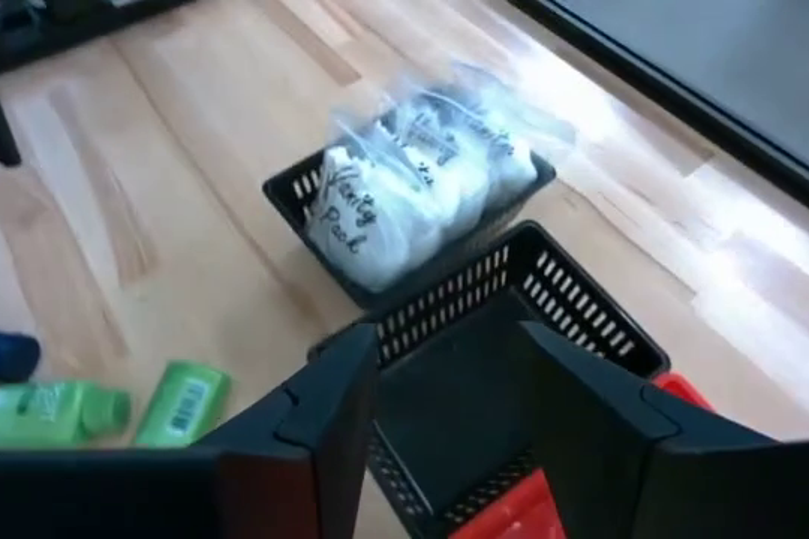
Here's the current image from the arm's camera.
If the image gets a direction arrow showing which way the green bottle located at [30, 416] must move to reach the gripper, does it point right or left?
Right

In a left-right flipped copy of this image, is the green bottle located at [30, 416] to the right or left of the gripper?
Right

